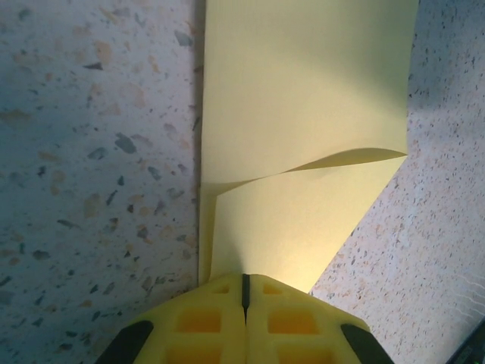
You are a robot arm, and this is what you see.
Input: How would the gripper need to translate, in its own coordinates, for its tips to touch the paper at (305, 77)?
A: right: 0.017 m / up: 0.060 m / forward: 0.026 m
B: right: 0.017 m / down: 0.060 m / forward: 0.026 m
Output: A
